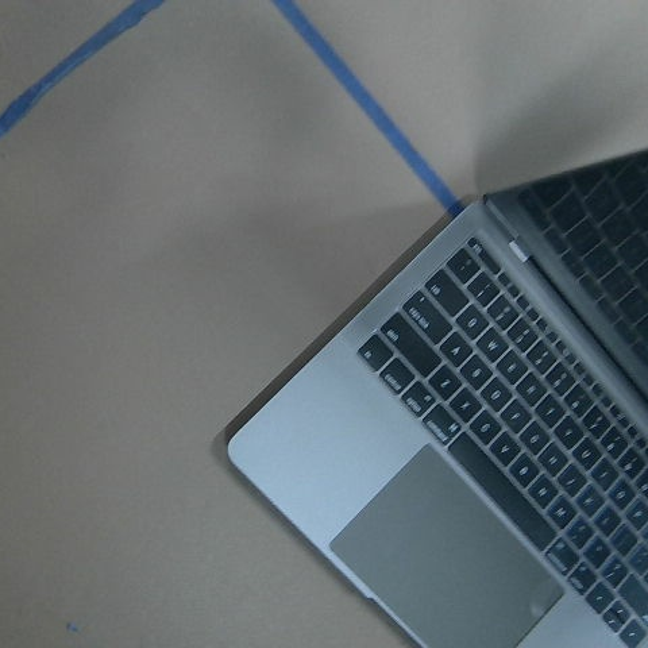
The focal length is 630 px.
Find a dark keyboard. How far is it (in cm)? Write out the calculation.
Pixel: (478, 367)
Endpoints: (491, 498), (607, 394)
Apparent size = √((607 - 491)² + (498 - 394)²) = 156 px
Physical size ≈ 10.1 cm
Depth = focal length × physical size / apparent size = 630 × 10.1 / 156 = 40.8 cm
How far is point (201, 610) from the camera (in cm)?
35.3
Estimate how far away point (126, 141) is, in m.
0.34
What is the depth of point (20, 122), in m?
0.33
